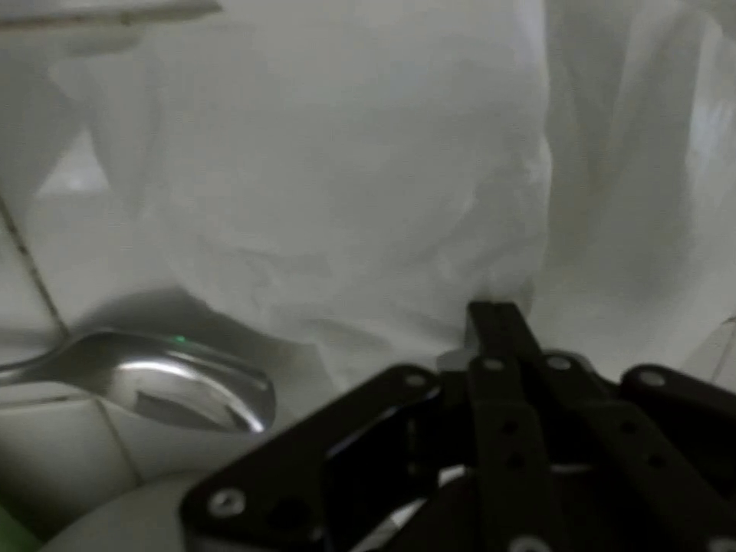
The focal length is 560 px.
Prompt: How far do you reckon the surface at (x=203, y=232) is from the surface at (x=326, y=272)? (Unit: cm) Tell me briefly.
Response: That's roughly 3.5 centimetres.

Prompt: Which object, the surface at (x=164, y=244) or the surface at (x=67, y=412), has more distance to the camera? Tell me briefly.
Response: The surface at (x=67, y=412) is the more distant one.

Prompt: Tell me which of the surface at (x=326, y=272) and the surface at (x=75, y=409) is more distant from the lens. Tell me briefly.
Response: The surface at (x=75, y=409).

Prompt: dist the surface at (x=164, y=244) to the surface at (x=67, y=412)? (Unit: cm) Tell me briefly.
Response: 8.0 centimetres

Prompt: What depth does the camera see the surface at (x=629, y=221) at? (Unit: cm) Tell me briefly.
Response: Approximately 16.2 centimetres.

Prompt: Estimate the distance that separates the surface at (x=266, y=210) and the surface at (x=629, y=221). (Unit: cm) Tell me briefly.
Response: It's about 10.4 centimetres.

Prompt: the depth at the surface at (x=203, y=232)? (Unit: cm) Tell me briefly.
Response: 15.4 centimetres.

